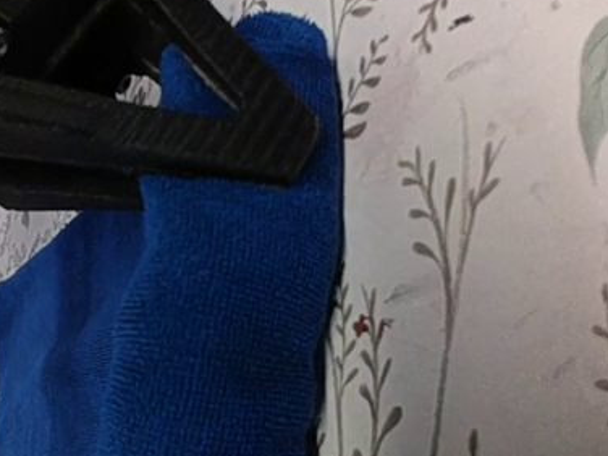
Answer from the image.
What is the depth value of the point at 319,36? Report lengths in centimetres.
13.1
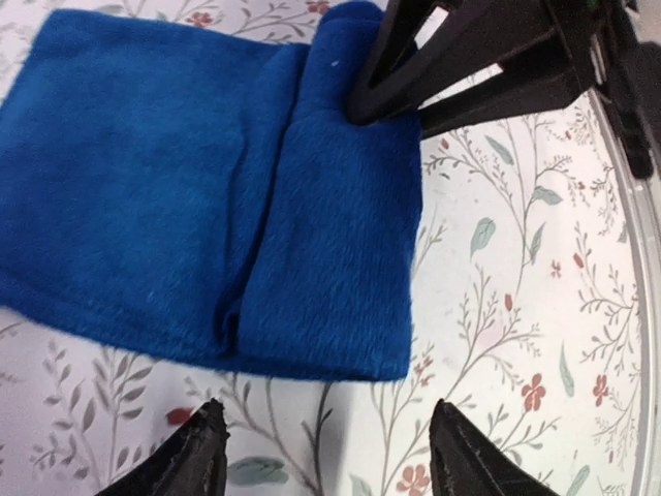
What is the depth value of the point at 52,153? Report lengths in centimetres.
11.2
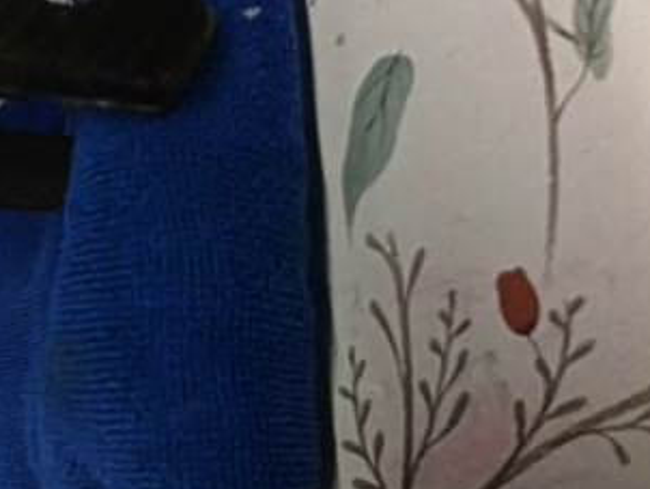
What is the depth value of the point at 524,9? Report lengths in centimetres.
9.3
